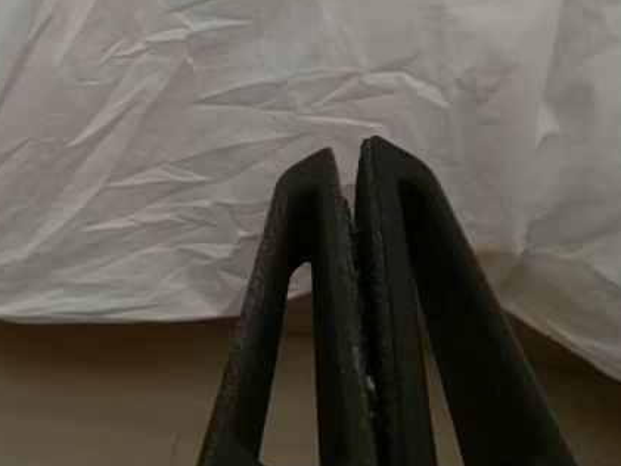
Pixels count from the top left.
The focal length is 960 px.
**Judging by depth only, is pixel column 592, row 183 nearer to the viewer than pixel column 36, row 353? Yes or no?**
Yes.

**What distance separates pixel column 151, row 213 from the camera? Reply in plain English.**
Pixel column 151, row 213 has a depth from the camera of 24.1 inches.

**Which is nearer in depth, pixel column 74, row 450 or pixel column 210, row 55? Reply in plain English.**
For pixel column 74, row 450 versus pixel column 210, row 55, closer to the camera is pixel column 210, row 55.

